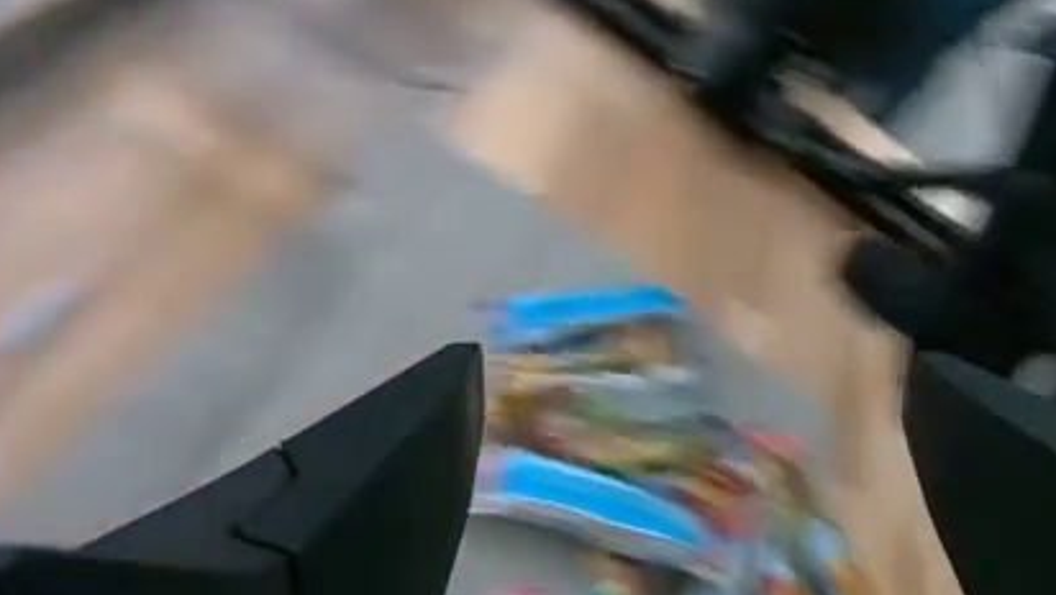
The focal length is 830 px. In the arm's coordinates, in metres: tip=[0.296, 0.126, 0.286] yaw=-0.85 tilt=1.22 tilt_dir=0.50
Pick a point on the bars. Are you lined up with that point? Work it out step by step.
Bars: pixel (618, 473)
Spot straight below the gripper: below the picture
Error right in the picture: about 0.128 m
Error up in the picture: about 0.163 m
Picture right, in the arm's axes = (cos(yaw), sin(yaw)) = (cos(-0.85), sin(-0.85)) = (0.660, -0.751)
Picture up, in the arm's axes = (-sin(yaw), cos(yaw)) = (0.751, 0.660)
Move = error right * picture right + error up * picture up = 0.128 * (0.660, -0.751) + 0.163 * (0.751, 0.660) = (0.207, 0.011) m
Target = tip + move = (0.296, 0.126) + (0.207, 0.011) = (0.503, 0.137) m
Distance to move = sqrt(0.207^2 + 0.011^2) = 0.207 m
Lined up (within 0.02 m)? 0.207 >= 0.02, so no
